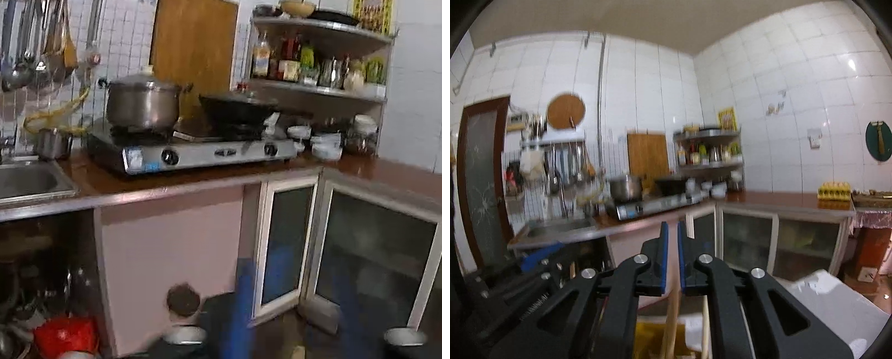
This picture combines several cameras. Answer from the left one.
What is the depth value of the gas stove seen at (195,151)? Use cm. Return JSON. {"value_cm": 110.3}
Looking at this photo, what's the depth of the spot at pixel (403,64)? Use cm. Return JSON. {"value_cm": 162.2}
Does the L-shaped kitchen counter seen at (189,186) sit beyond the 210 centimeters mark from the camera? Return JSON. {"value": false}
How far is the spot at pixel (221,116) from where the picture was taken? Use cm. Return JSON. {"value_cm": 135.8}
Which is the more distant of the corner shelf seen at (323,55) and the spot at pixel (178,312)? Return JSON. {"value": "corner shelf seen at (323,55)"}
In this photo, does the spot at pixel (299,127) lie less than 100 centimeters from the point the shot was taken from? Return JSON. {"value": false}
